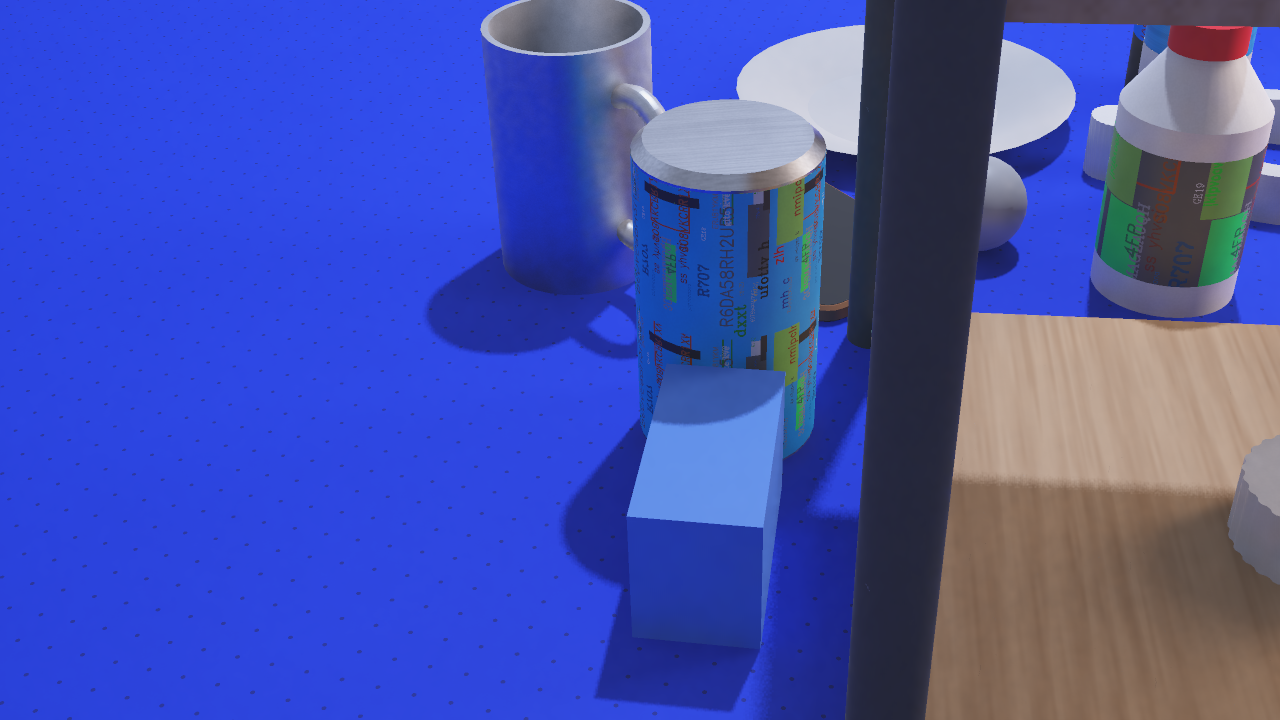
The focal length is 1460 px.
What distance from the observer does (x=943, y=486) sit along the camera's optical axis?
1.023 feet

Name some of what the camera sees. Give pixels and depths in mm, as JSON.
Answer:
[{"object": "can", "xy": [729, 248], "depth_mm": 475}, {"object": "bottle", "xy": [1183, 176], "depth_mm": 575}]

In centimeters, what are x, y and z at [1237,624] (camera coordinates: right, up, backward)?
(18.2, -8.0, -44.3)

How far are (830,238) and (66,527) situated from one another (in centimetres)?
34.2

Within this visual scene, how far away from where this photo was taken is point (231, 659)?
46.3 cm

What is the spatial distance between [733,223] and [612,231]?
16.3 centimetres

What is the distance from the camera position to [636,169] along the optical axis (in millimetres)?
483

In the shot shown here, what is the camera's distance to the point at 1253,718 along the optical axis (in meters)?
0.41

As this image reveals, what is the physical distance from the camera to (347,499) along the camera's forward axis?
528mm

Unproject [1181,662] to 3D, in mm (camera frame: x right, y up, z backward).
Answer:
(160, -90, -431)

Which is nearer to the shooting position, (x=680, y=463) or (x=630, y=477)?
(x=680, y=463)

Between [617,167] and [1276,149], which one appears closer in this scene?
[617,167]

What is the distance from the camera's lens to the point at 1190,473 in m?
0.50

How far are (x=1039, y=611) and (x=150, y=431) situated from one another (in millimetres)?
338

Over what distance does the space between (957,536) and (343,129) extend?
17.62 inches

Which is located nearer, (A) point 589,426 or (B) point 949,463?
(B) point 949,463

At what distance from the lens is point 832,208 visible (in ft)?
2.24

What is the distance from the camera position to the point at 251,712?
44.4 cm
